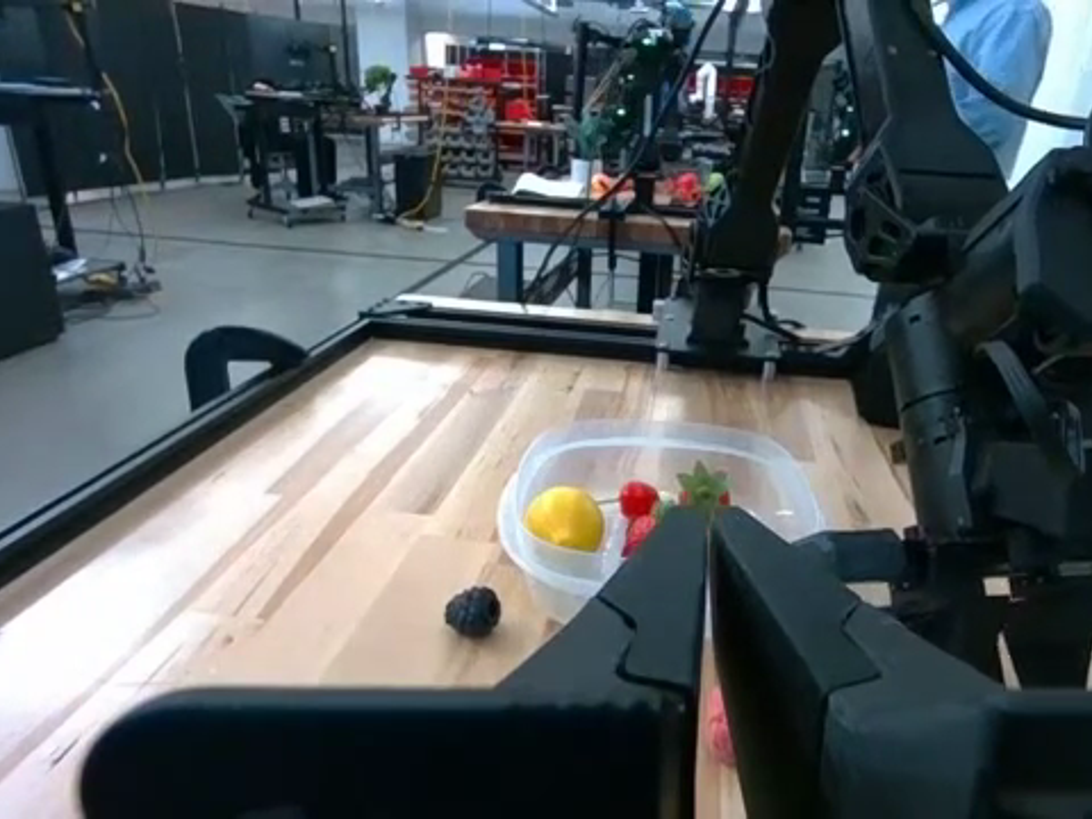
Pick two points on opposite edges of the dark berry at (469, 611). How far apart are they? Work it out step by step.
Real span ≈ 2.8 cm
Edge pixels: (444, 611), (501, 611)
Span in the image = 501 - 444 = 57 px
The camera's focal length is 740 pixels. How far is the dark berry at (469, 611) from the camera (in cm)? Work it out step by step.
Distance = focal length · real span / span in the image = 740 · 2.8 / 57 = 36.4 cm
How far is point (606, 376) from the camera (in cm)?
71.2
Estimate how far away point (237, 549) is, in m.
0.397
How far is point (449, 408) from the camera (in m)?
0.606
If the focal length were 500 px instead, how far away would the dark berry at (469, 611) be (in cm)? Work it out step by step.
Distance = focal length · real span / span in the image = 500 · 2.8 / 57 = 24.6 cm
